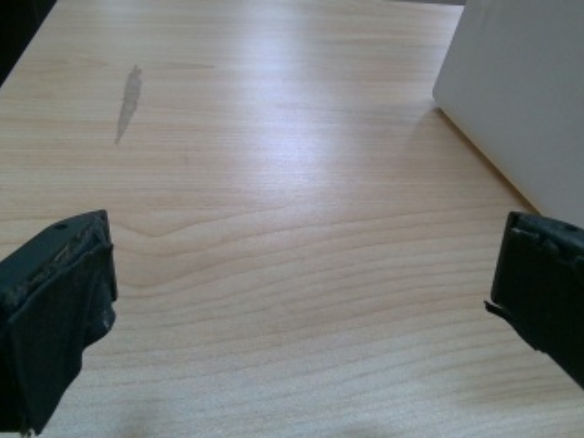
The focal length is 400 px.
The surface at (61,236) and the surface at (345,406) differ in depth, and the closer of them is the surface at (61,236).
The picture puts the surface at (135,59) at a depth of 26.9 cm.
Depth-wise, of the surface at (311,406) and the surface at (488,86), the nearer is the surface at (311,406).
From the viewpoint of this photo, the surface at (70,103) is 21.9 cm away.
